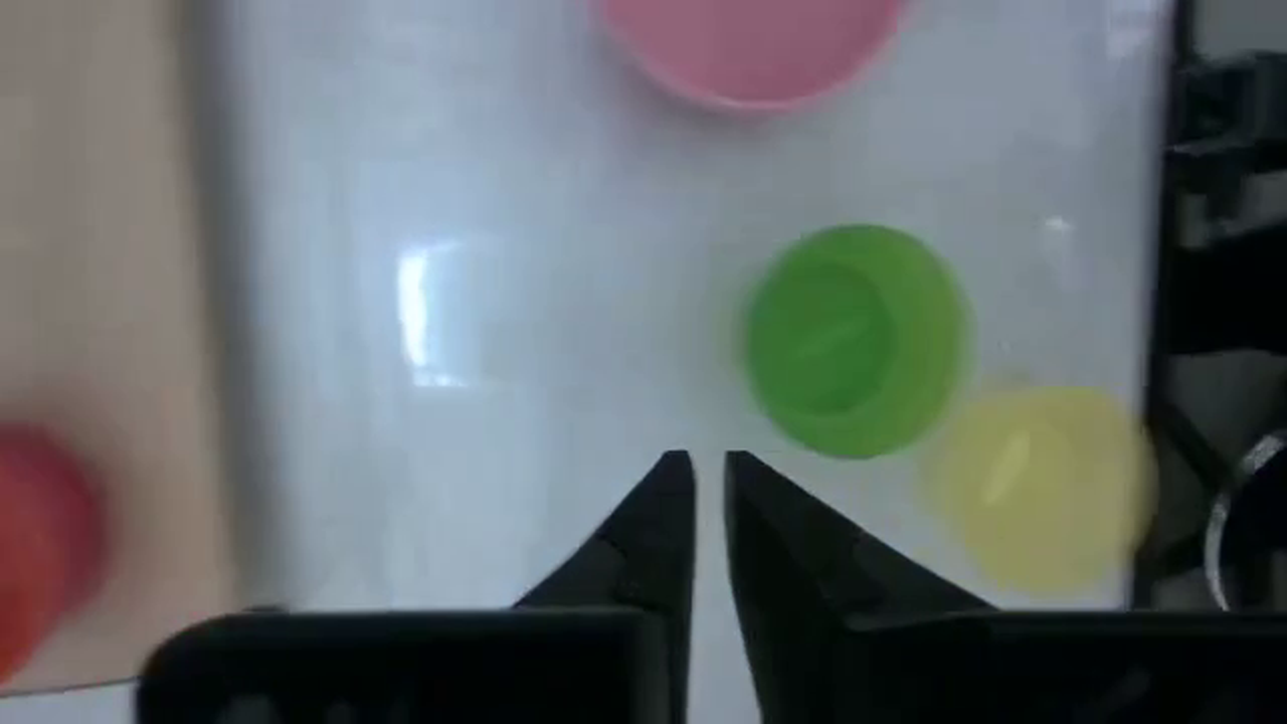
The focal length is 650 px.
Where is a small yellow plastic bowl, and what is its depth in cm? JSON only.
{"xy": [1040, 489], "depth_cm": 40.1}
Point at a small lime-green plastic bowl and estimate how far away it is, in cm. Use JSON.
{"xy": [855, 371], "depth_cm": 37.5}
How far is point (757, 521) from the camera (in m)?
0.08
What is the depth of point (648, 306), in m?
0.35
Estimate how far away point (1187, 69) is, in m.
0.38
